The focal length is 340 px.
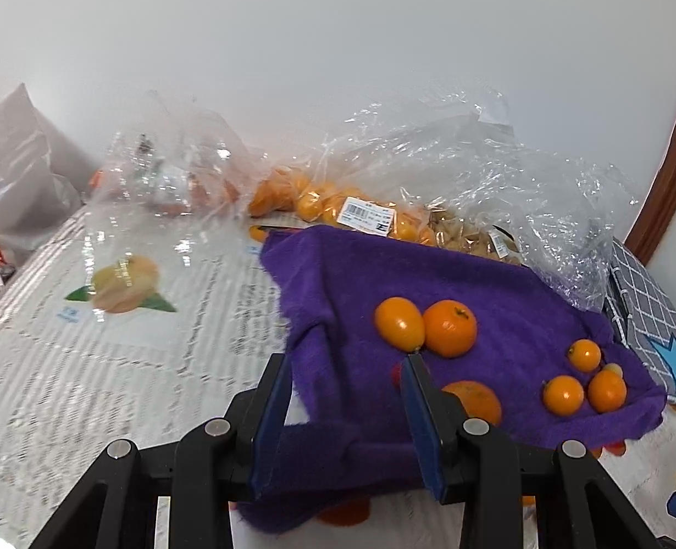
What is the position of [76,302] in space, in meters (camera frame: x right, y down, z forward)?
(-0.187, 0.019, 0.187)

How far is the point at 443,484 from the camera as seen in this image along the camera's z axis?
66 millimetres

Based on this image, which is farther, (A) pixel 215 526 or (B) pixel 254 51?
(B) pixel 254 51

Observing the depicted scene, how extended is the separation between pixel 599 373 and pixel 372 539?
0.790 ft

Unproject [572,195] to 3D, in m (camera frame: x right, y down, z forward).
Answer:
(0.268, -0.092, 0.312)

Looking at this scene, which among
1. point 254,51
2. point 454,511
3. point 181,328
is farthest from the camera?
point 254,51

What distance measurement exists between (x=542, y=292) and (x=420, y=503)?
0.296 meters

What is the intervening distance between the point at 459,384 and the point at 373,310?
100 millimetres

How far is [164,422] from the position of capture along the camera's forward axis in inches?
5.74

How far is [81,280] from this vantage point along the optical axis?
20.3cm

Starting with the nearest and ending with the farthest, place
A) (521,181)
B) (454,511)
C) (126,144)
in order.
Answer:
(454,511) < (126,144) < (521,181)

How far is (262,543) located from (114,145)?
35.6 centimetres

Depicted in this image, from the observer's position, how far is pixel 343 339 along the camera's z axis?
0.753 ft

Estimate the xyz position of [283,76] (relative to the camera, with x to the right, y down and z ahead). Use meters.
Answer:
(-0.070, -0.248, 0.368)

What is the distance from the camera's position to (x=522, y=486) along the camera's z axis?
6.3 cm

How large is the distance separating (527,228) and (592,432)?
0.900ft

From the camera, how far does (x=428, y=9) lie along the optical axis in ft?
1.052

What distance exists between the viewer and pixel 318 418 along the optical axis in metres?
0.141

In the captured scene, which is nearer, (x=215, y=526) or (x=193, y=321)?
(x=215, y=526)

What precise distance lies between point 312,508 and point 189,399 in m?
0.087

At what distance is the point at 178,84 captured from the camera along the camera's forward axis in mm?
355

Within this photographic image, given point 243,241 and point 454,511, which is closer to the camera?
point 454,511

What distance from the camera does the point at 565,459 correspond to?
0.060 metres
